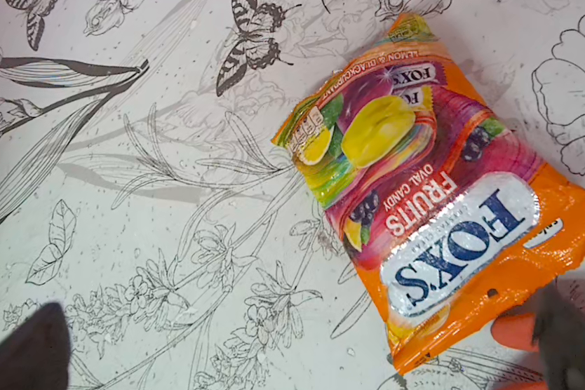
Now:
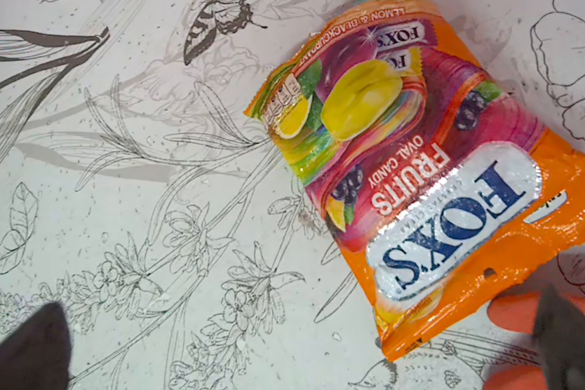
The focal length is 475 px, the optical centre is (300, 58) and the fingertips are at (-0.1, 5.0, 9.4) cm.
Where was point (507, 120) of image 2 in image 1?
[509, 154]
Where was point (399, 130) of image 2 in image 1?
[411, 159]
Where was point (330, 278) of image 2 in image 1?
[345, 297]
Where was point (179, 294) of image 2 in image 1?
[205, 308]
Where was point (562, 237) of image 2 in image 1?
[559, 261]
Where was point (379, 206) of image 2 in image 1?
[393, 228]
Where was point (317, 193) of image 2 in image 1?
[336, 216]
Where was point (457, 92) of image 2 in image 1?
[464, 127]
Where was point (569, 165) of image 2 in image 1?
[564, 196]
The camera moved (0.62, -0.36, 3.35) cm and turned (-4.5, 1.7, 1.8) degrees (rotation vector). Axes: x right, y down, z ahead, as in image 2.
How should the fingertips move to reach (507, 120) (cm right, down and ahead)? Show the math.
Same point in image 1: (509, 154)
Lens distortion: small
With the camera's turn undone = (509, 154) rotated by (4.5, -1.7, -1.8) degrees = (492, 109)
Disparity in x = 492 - 507 = -15 px
Pixels from centre = 492 - 300 = 192 px
Depth = (focal length * move right - pixels from centre * move ahead) / disparity = (475 * 0.62 - 192 * 3.35) / (-15) = (294.5 - 643.2) / (-15) = -348.7 / (-15) = 23.2 cm
Right of the camera = (x - centre x) * depth / focal length = (507 - 300) * 23.2 / 475 = 10.1 cm
Down from the camera = (y - centre y) * depth / focal length = (120 - 58) * 23.2 / 475 = 3.0 cm
Offset = (right, down, depth) - fingertips = (10.1, 3.0, 23.2) - (-0.1, 5.0, 9.4) = (10.2, -2.0, 13.8) cm
If I closed now, would that point be between the fingertips? no
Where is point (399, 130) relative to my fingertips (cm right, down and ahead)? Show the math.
Same point in image 1: (411, 159)
Lens distortion: small, but non-square pixels can throw off triangulation
Depth: about 23.3 cm
Right of the camera: about 4.8 cm
Down from the camera: about 3.3 cm
Offset = (right, down, depth) - fingertips = (4.8, 3.3, 23.3) - (-0.1, 5.0, 9.4) = (4.9, -1.7, 13.9) cm
If I closed now, would that point be between the fingertips? no
